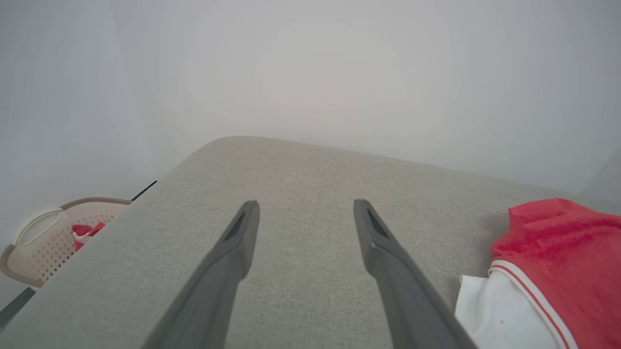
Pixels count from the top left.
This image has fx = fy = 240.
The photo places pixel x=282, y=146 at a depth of 461 millimetres.
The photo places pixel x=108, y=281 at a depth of 229 millimetres.
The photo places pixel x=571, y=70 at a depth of 487 millimetres.
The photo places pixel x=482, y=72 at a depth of 519 millimetres.
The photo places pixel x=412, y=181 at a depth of 373 millimetres.
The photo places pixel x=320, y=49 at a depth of 539 millimetres.
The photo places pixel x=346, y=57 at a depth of 541 millimetres.
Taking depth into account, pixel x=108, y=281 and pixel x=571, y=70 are 880 millimetres apart.
